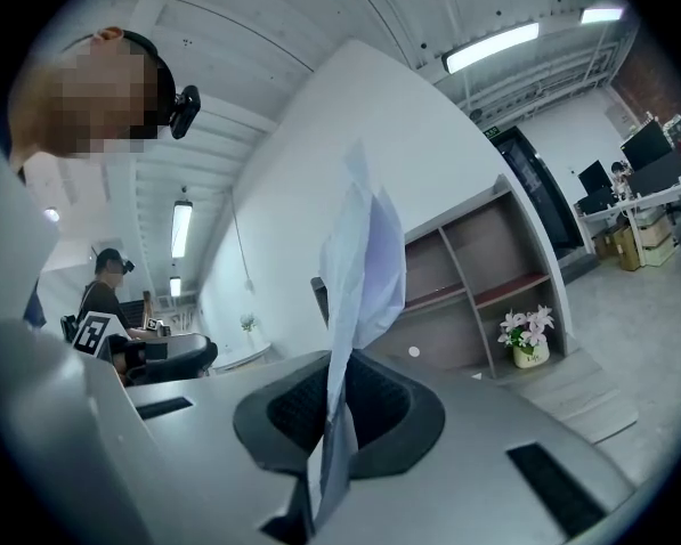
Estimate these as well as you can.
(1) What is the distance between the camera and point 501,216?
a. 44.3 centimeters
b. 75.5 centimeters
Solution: a
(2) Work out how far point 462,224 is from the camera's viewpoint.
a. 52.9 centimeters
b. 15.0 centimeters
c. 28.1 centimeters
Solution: a
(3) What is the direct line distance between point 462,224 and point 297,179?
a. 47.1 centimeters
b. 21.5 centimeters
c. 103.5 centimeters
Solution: c
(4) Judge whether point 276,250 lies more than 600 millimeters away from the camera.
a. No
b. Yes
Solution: b
